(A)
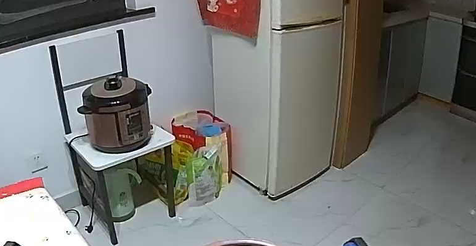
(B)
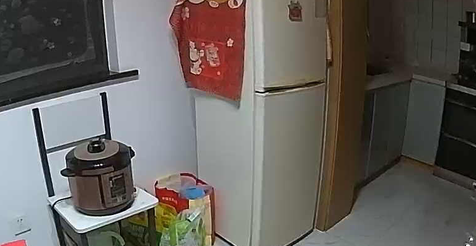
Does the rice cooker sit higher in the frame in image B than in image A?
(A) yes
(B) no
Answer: B
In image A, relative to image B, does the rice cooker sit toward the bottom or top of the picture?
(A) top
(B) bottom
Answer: A
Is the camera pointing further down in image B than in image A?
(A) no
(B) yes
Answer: A
